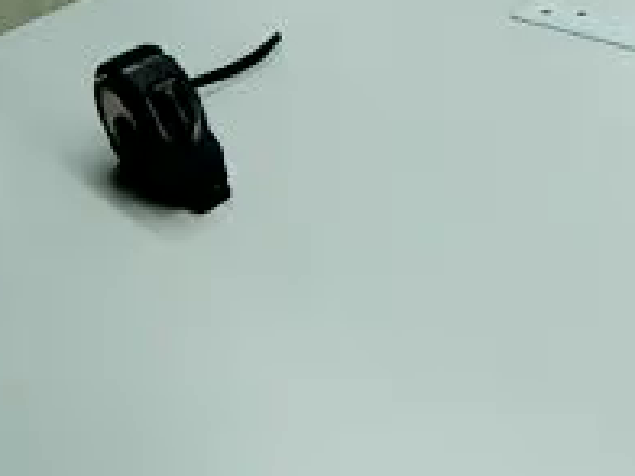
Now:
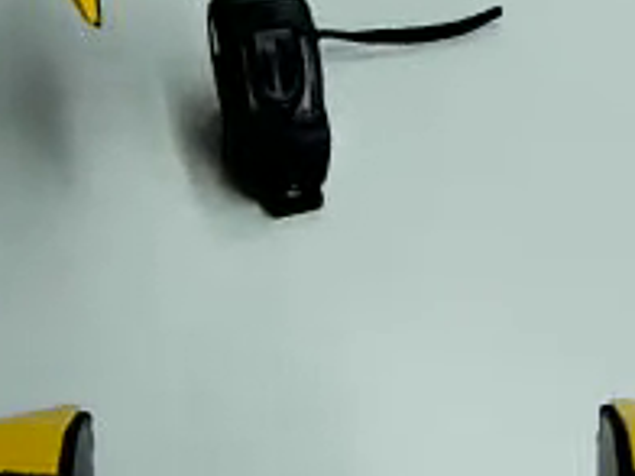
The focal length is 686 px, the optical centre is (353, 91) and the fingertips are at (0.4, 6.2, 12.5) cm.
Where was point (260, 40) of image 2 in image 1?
[160, 89]
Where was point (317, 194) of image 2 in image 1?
[227, 188]
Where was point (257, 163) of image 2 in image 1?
[177, 179]
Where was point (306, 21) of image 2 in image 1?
[179, 69]
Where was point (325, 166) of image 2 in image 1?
[224, 168]
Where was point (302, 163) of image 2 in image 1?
[213, 168]
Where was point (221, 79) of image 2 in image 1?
[119, 135]
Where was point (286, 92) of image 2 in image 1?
[189, 119]
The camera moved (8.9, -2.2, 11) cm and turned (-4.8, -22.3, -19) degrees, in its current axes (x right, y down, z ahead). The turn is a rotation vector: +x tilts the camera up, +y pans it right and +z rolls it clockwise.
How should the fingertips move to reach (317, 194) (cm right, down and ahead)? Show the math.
Same point in image 1: (227, 188)
Lens distortion: small
With the camera's turn undone = (227, 188) rotated by (4.8, 22.3, 19) degrees = (477, 129)
Parallax in x = 477 - 317 = 160 px
Pixels from centre = 477 - 353 = 124 px
Depth = (focal length * move right - pixels from centre * move ahead) / parallax = (686 * 8.9 - 124 * 11) / 160 = (6105.4 - 1364) / 160 = 4741.4 / 160 = 29.6 cm
Right of the camera = (x - centre x) * depth / focal length = (317 - 353) * 29.6 / 686 = -1.6 cm
Down from the camera = (y - centre y) * depth / focal length = (194 - 91) * 29.6 / 686 = 4.4 cm
From the fingertips = (right, down, depth) - fingertips = (-1.6, 4.4, 29.6) - (0.4, 6.2, 12.5) = (-2.0, -1.8, 17.1) cm
Would the fingertips close on that exact spot? no
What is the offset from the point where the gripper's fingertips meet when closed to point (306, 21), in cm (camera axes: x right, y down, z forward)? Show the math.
Same point in image 1: (179, 69)
Lens distortion: small
With the camera's turn undone = (179, 69) rotated by (4.8, 22.3, 19) degrees = (471, 1)
Parallax in x = 471 - 306 = 165 px
Pixels from centre = 471 - 353 = 118 px
Depth = (focal length * move right - pixels from centre * move ahead) / parallax = (686 * 8.9 - 118 * 11) / 165 = (6105.4 - 1298) / 165 = 4807.4 / 165 = 29.1 cm
Right of the camera = (x - centre x) * depth / focal length = (306 - 353) * 29.1 / 686 = -2.0 cm
Down from the camera = (y - centre y) * depth / focal length = (21 - 91) * 29.1 / 686 = -3.0 cm
From the fingertips = (right, down, depth) - fingertips = (-2.0, -3.0, 29.1) - (0.4, 6.2, 12.5) = (-2.4, -9.2, 16.6) cm
Would the fingertips close on that exact spot? no
